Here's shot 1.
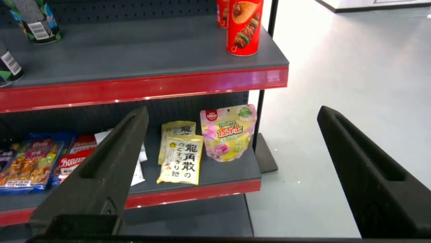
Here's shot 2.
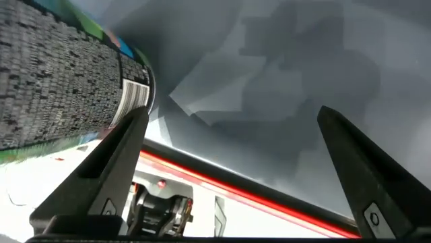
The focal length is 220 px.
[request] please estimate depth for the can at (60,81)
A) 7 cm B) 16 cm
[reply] A
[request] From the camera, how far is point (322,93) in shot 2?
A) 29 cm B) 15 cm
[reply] B
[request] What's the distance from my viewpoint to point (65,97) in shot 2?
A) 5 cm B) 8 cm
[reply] B
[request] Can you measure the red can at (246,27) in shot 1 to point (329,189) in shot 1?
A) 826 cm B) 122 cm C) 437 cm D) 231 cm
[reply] B
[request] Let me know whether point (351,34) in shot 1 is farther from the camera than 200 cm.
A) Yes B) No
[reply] A
